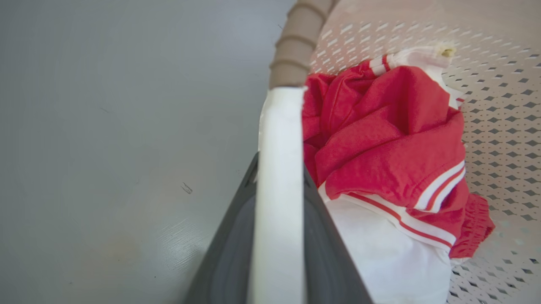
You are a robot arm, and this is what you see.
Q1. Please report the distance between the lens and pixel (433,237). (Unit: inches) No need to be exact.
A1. around 6in

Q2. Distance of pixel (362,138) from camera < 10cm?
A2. no

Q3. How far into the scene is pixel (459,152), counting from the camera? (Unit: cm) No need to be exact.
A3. around 13cm

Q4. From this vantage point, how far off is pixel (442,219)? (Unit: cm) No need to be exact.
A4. around 15cm

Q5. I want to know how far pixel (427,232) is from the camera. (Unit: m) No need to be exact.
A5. around 0.15m

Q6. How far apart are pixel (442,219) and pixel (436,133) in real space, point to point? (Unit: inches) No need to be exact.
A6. around 3in

